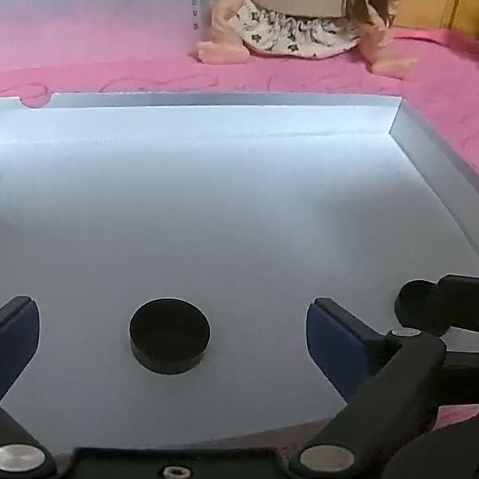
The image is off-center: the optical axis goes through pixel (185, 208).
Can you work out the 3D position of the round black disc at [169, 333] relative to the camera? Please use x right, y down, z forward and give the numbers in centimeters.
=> [-0.3, 6.5, 21.7]
